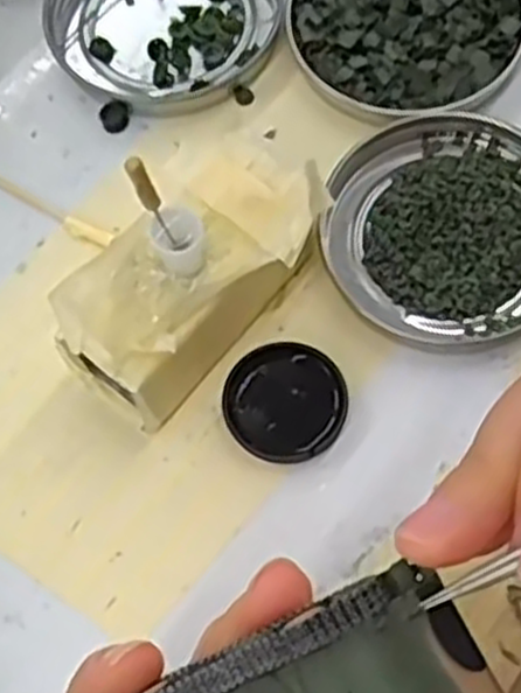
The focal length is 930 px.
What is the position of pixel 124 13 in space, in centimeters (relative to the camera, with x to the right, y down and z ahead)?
(-4.7, -11.6, 34.0)

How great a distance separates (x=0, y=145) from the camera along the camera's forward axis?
1.057 feet

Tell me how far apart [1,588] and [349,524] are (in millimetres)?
100

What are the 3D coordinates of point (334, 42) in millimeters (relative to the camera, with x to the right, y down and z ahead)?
(25, -101, 319)

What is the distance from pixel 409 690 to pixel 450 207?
0.17 metres

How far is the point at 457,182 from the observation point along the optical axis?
0.29 metres

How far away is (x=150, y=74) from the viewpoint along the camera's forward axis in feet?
1.07

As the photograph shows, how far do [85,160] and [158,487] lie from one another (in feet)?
0.38

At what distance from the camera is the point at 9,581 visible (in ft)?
0.86

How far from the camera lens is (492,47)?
0.31 metres

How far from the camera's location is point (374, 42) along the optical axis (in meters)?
0.32

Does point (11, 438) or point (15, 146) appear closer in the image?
point (11, 438)

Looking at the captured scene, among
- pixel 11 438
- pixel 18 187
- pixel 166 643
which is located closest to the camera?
pixel 166 643

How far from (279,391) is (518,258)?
0.08 m

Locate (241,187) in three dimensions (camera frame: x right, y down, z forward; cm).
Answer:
(-0.5, -4.5, 26.8)

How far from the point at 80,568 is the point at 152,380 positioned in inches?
2.33

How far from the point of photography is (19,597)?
260 millimetres

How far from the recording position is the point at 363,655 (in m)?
0.16

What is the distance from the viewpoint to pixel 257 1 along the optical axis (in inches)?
13.20

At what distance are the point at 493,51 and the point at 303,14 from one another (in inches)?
2.57

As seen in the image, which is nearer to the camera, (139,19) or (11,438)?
(11,438)

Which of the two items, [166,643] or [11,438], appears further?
[11,438]

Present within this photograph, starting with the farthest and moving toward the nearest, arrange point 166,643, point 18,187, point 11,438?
point 18,187
point 11,438
point 166,643
